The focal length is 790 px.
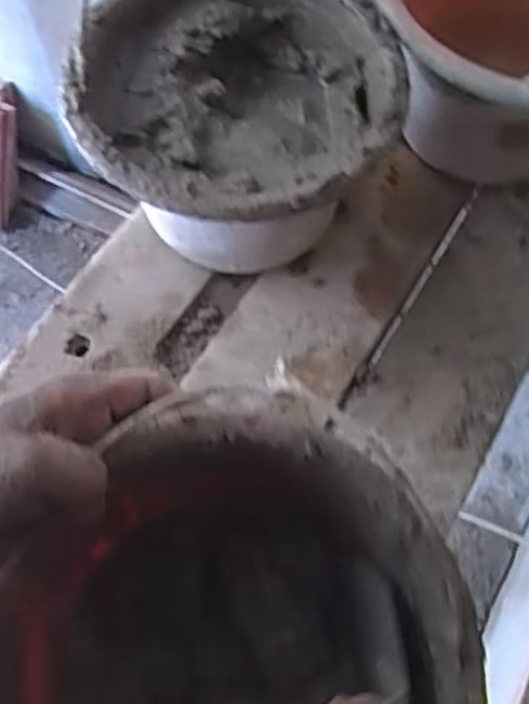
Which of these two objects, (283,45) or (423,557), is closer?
(423,557)

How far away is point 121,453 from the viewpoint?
374mm

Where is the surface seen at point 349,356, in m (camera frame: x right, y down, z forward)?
(0.071, 0.003, 0.645)

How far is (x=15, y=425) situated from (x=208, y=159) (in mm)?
304

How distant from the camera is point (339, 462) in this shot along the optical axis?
391mm

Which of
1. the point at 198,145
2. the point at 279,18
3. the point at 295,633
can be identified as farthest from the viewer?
the point at 279,18

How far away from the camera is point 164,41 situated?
62.5 centimetres

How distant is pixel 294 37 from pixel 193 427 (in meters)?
0.420

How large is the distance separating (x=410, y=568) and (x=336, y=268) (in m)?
0.344

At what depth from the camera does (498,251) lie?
70.2cm

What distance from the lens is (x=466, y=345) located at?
65.6 centimetres

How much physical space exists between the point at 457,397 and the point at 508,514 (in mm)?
2190

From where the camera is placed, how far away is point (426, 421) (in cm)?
62.4

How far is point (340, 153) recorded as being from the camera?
0.591 meters

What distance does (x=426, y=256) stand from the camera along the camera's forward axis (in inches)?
27.59

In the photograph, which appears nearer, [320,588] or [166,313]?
[320,588]

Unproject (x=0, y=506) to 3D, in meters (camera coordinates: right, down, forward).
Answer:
(-0.110, 0.064, 0.339)

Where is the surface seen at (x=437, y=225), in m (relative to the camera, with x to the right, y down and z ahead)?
(0.160, -0.117, 0.717)

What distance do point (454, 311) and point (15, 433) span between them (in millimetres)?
426

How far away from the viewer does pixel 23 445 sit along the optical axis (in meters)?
0.344

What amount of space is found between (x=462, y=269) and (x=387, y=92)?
0.186m

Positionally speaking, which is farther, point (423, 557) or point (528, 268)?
point (528, 268)

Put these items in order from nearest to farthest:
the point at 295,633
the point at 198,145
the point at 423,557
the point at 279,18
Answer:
the point at 423,557, the point at 295,633, the point at 198,145, the point at 279,18
